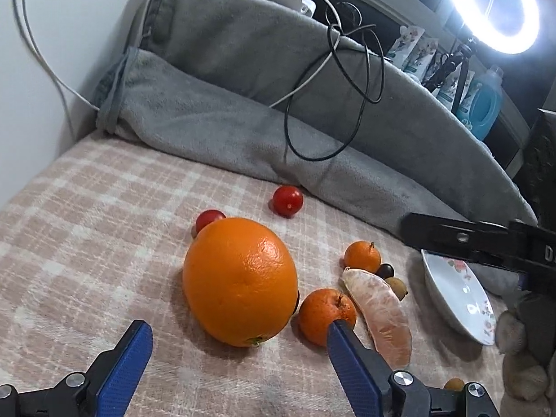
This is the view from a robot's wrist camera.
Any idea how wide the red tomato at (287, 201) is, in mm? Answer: 31
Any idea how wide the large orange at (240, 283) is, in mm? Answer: 60
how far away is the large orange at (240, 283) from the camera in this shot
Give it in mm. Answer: 131
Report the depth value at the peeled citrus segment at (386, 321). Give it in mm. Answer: 205
